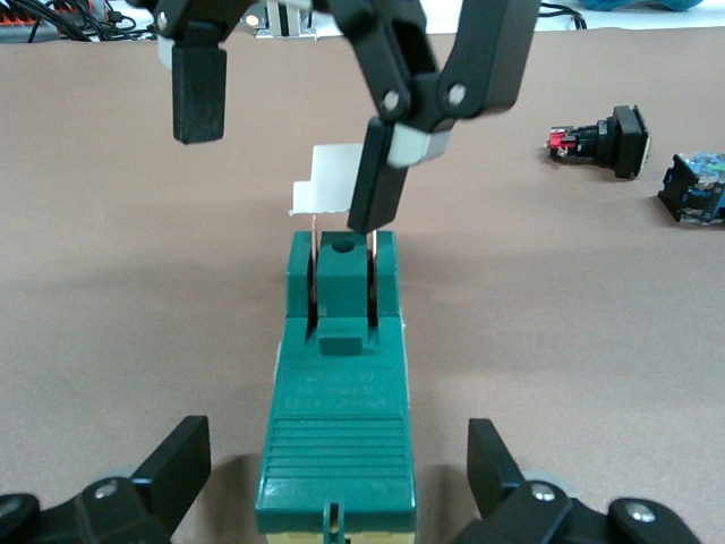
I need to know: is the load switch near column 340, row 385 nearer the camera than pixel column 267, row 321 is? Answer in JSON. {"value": true}
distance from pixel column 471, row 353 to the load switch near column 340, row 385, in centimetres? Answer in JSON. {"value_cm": 7}
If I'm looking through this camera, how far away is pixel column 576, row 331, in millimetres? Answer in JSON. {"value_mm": 202}
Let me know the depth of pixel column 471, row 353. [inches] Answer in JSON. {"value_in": 8}
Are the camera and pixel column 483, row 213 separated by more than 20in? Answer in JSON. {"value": false}
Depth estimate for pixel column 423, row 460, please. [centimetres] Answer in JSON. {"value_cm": 16}
